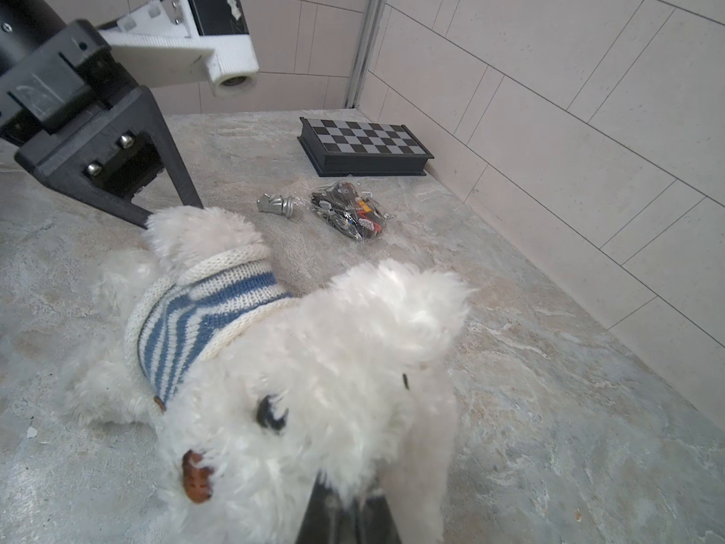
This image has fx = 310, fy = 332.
[request] Which is more close to camera, point column 495, row 278 or point column 188, row 57?
[1] point column 188, row 57
[2] point column 495, row 278
[reply] [1] point column 188, row 57
[request] What depth does the camera see point column 609, row 291 at?
[1] 36 centimetres
[2] 120 centimetres
[3] 54 centimetres
[4] 81 centimetres
[reply] [3] 54 centimetres
[request] I need to know: is point column 321, row 66 nearer the camera than point column 45, row 518 is?
[1] Yes
[2] No
[reply] [2] No
